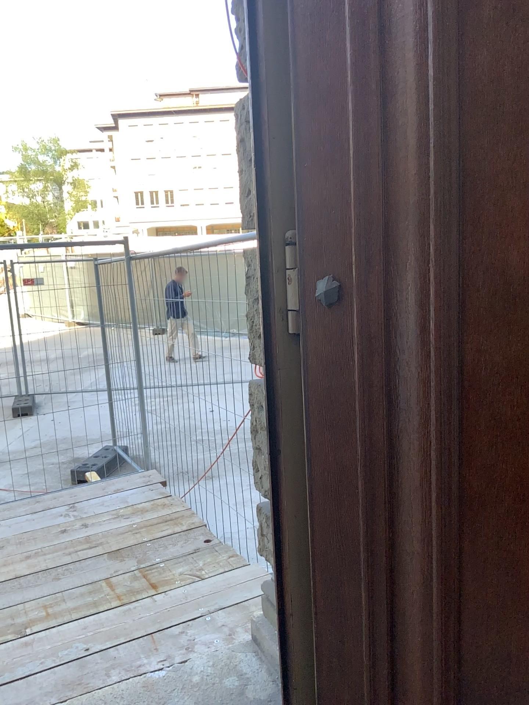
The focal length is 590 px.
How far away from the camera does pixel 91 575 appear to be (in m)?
3.02

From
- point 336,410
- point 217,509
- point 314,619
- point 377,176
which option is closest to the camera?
point 377,176

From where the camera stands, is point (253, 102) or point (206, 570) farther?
point (206, 570)

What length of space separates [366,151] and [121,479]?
3779mm

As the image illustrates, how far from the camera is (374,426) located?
1.21 meters

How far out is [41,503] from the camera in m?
3.97

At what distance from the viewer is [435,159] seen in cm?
103

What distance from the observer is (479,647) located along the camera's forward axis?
3.71 feet

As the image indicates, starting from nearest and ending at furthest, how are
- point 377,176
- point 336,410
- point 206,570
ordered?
1. point 377,176
2. point 336,410
3. point 206,570

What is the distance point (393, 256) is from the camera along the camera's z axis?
1.13 m

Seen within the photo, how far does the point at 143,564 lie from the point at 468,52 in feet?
9.37

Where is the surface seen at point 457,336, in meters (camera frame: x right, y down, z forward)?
(0.35, -0.02, 1.07)

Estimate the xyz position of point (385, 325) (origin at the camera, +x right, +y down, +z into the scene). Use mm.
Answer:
(244, -39, 1170)

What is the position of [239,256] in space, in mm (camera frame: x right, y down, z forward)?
(-116, -436, 2891)

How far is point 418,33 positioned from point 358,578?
1087mm

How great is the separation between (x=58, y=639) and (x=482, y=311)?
7.70ft

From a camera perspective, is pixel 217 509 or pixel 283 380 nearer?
pixel 283 380

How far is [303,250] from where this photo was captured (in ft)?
4.11

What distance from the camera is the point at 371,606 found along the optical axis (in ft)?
4.18

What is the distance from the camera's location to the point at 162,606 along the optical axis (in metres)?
2.69

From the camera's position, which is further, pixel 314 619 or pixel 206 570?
pixel 206 570

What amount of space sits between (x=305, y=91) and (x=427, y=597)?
105 centimetres

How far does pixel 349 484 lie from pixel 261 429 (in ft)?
0.91
